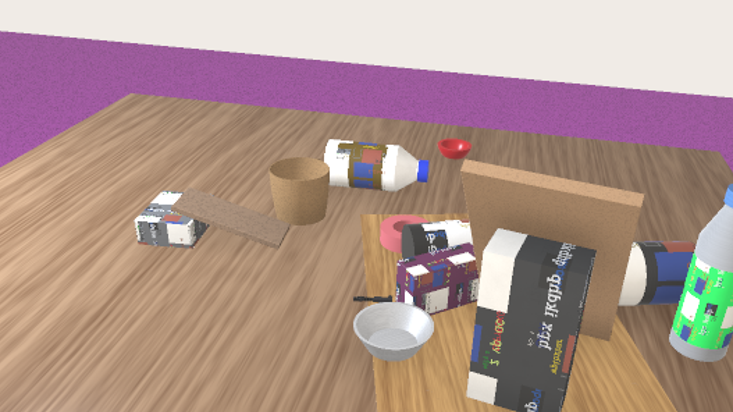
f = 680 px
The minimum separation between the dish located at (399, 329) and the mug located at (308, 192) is 22 centimetres.
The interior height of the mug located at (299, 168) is 5 centimetres.
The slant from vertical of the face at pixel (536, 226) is 33°.
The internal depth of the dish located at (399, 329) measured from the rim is 2 centimetres.
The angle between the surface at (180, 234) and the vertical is 0°.
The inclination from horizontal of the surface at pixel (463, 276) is 90°.
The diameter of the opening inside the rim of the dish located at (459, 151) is 4 centimetres.
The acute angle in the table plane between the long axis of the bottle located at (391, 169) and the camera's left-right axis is 10°.
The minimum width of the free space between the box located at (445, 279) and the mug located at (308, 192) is 19 centimetres.
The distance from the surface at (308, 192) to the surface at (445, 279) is 23 centimetres.
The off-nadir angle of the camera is 64°.
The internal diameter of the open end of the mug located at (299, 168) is 7 centimetres.
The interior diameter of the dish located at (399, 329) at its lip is 7 centimetres.
